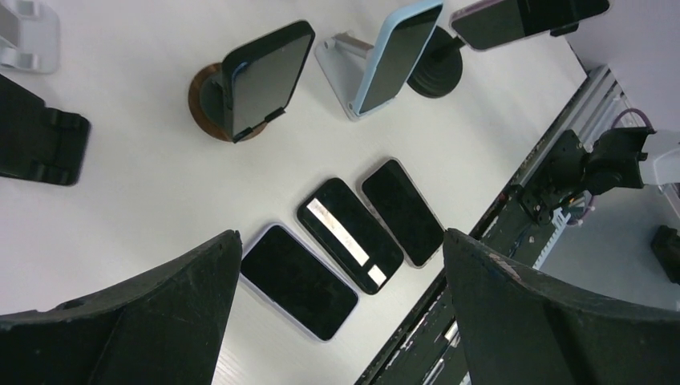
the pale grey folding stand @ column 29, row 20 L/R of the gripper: Left
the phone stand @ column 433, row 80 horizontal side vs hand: Right
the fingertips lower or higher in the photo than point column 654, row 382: Higher
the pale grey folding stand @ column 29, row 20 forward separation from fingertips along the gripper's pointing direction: 25.3 centimetres
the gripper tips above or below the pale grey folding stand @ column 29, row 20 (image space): Below
